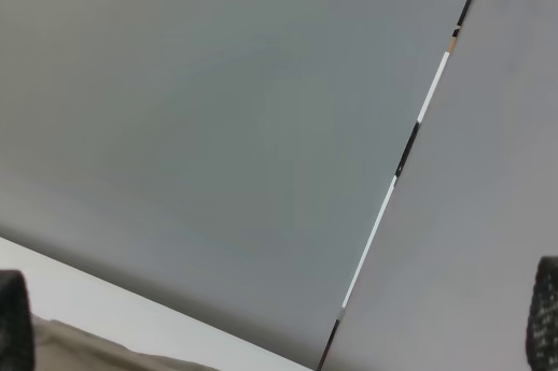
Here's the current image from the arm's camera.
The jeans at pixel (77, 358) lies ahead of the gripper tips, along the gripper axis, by 0.272 m.
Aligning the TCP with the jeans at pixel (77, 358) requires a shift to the left.
